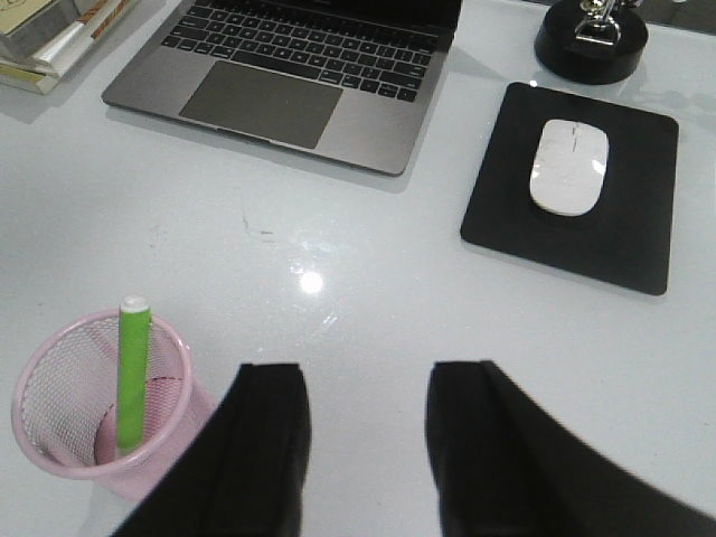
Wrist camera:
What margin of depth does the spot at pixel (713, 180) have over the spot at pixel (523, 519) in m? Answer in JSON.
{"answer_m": 0.418}
